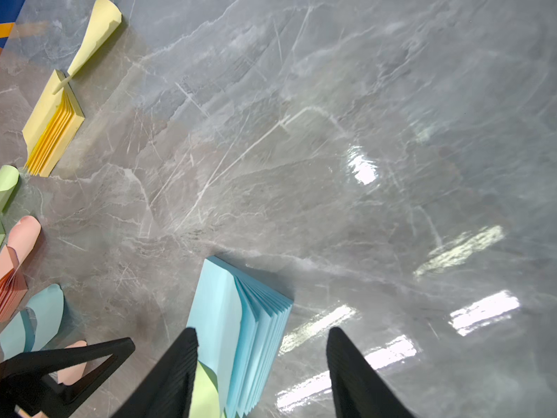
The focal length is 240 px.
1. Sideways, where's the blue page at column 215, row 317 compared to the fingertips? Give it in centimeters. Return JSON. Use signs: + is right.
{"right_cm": -3.9}
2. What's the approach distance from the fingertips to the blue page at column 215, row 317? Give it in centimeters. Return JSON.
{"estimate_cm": 6.8}
